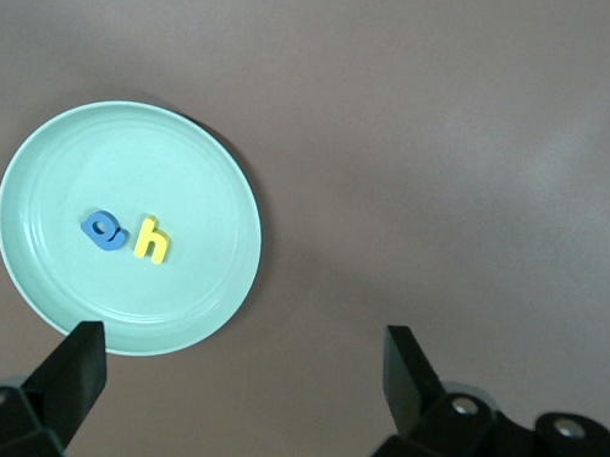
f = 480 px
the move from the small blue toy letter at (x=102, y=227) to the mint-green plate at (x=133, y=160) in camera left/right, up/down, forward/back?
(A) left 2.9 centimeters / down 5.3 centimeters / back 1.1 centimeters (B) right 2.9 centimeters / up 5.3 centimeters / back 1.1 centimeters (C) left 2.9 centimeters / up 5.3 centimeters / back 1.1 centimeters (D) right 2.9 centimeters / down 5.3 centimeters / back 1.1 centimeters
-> B
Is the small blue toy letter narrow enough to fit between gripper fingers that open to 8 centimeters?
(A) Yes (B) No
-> A
